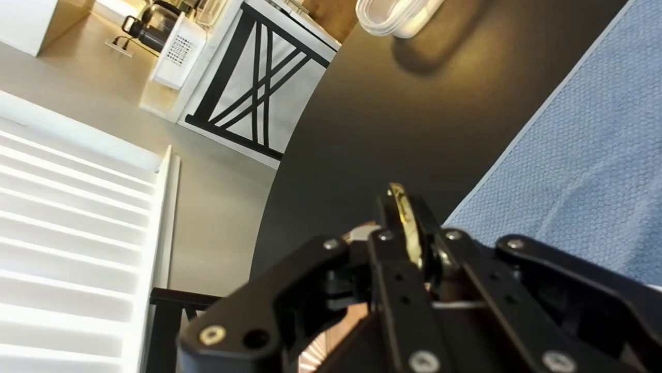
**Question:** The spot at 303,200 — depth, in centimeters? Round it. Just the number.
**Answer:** 74

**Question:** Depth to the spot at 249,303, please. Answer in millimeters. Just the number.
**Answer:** 94

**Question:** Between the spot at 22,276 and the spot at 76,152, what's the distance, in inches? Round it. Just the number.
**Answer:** 22

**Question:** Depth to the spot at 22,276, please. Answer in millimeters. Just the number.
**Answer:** 782

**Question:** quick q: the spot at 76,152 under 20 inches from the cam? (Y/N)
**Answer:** N

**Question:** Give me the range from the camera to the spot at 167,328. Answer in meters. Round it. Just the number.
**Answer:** 0.81

